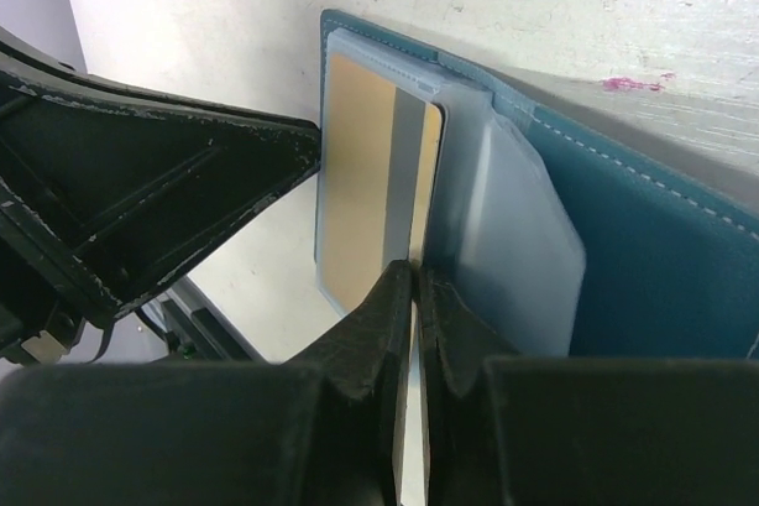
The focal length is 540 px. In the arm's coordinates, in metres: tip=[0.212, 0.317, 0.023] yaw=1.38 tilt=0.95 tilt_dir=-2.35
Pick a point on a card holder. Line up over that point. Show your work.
Card holder: at (703, 278)
Spot straight below the gripper: (461, 254)
Offset right in the image ≈ 0.069 m
Offset up in the image ≈ 0.024 m (measured in the arm's xy plane; from this camera angle, the point appears below the landing spot)
Image right, in the arm's axes = (cos(yaw), sin(yaw)) = (cos(1.38), sin(1.38)) = (0.190, 0.982)
Image up, in the arm's axes = (-sin(yaw), cos(yaw)) = (-0.982, 0.190)
Move = offset right · image right + offset up · image up = 0.069 · (0.190, 0.982) + 0.024 · (-0.982, 0.190) = (-0.010, 0.072) m
New position = tip + move = (0.212, 0.317) + (-0.010, 0.072) = (0.202, 0.389) m
Length of the move = √((-0.010)² + 0.072²) = 0.073 m
Lined up to begin with (within 0.02 m)? 0.073 ≥ 0.02, so no
